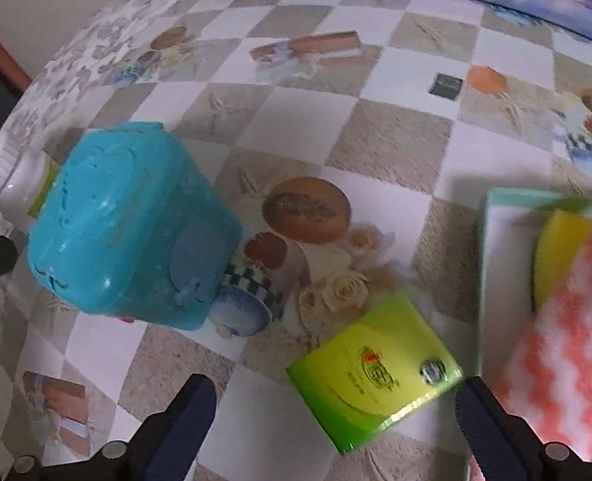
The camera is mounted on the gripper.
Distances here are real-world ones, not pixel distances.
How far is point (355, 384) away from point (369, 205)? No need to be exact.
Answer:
10 cm
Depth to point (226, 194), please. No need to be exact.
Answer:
22 cm
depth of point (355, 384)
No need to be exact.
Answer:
13 cm
